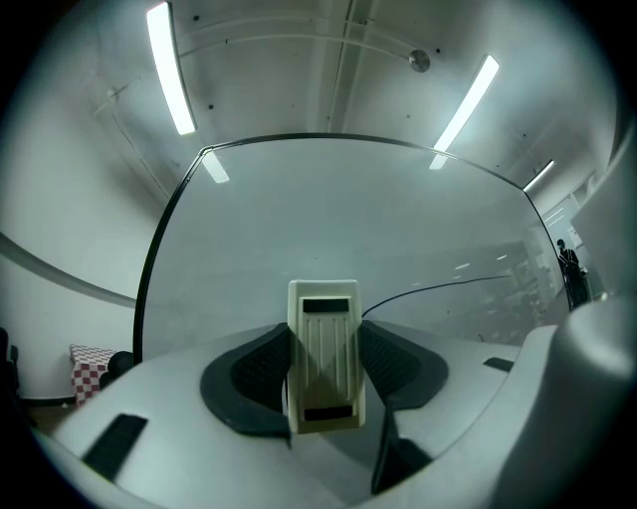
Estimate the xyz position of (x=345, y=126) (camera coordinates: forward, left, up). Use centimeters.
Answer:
(157.7, -33.9, 161.3)

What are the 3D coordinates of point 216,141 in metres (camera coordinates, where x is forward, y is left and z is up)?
(1.450, 1.331, 1.435)

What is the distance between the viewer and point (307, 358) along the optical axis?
0.300 feet

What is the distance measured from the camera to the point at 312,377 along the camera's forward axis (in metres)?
0.089

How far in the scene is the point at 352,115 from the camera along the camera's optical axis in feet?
4.976

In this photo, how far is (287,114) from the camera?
1.411m

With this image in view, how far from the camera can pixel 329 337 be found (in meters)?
0.097

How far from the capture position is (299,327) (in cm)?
9.8

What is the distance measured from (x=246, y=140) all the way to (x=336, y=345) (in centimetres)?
38.7

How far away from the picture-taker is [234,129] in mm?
1406

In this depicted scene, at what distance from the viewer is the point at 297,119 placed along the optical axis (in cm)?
148.8

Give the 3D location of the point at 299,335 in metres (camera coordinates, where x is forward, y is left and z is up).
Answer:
(0.097, 0.014, -0.059)

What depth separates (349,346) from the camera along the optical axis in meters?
0.095
